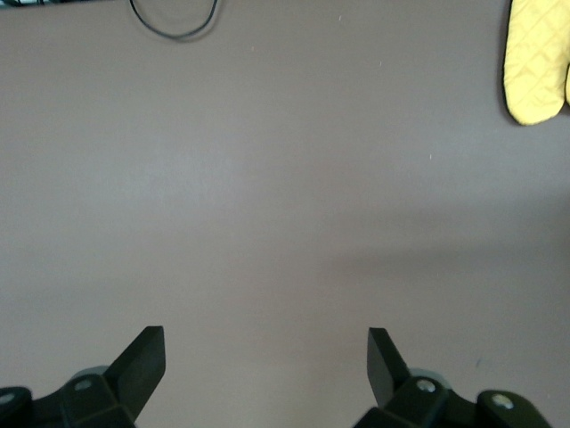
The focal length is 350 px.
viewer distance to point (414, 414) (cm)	9.1
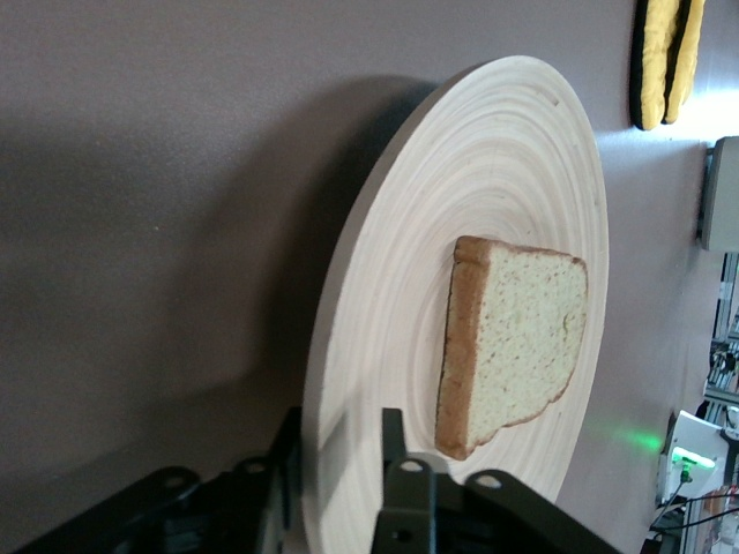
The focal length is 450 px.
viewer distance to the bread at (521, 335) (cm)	26.1
